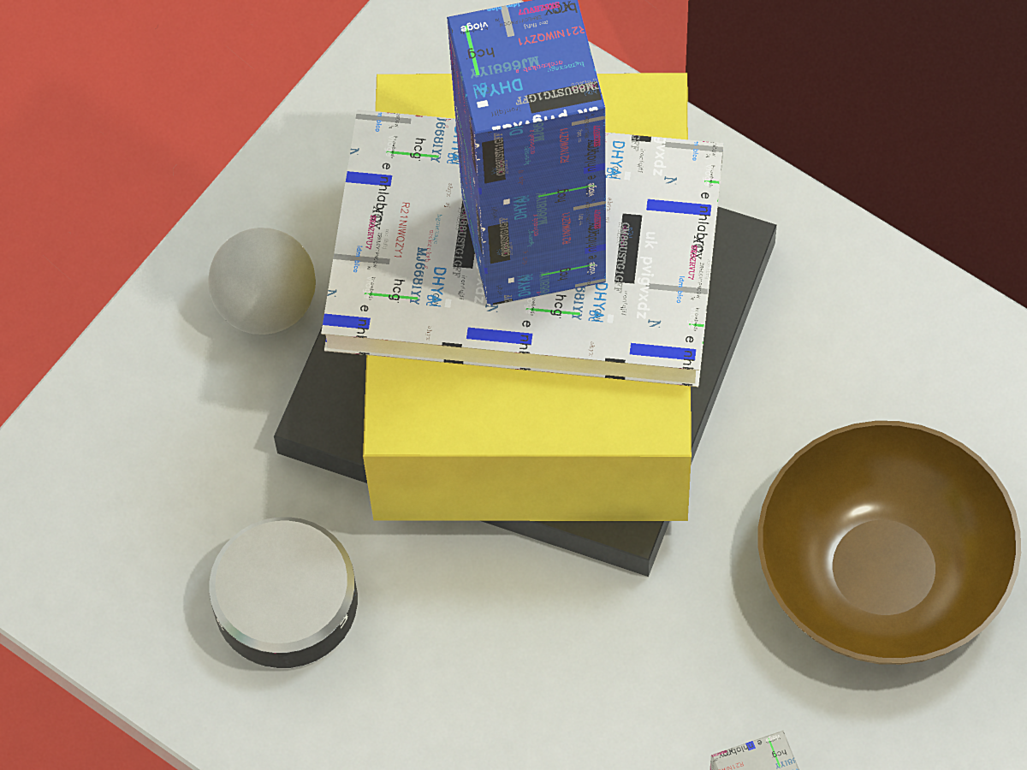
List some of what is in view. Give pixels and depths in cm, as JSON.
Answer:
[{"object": "can", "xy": [283, 592], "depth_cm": 195.4}, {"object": "ball", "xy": [262, 281], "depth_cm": 201.1}]

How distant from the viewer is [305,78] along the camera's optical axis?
214.2 centimetres

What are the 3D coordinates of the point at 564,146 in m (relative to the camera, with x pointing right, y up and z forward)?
(0.027, 0.125, 1.761)

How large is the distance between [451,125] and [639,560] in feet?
0.910

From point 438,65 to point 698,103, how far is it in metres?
0.798

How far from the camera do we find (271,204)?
2.104m

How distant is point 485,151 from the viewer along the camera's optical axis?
1748 mm

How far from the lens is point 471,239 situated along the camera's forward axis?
1927 mm

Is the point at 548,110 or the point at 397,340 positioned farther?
the point at 397,340

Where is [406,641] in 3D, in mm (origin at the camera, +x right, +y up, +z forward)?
(-63, -151, 1977)

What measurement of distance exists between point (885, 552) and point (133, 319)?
1.582 ft

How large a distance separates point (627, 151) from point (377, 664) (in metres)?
0.333

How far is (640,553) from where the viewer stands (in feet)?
6.456

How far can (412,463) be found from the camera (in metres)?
1.904

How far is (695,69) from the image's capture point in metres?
2.867

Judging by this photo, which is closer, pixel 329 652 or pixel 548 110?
pixel 548 110

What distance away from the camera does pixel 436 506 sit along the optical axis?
195.9 cm
